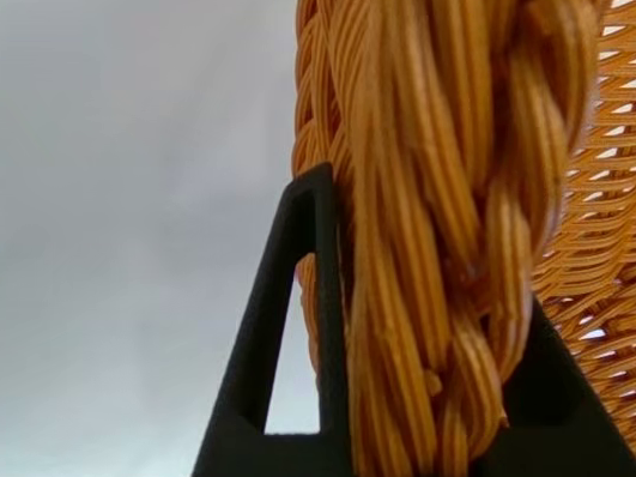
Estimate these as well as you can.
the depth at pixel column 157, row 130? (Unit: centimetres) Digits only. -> 29.4
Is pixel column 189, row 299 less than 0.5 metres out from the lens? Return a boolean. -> True
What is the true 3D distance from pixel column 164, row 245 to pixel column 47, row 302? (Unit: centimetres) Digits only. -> 5.0
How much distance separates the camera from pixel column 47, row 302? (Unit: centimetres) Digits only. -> 28.5
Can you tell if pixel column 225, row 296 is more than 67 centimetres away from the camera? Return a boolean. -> False
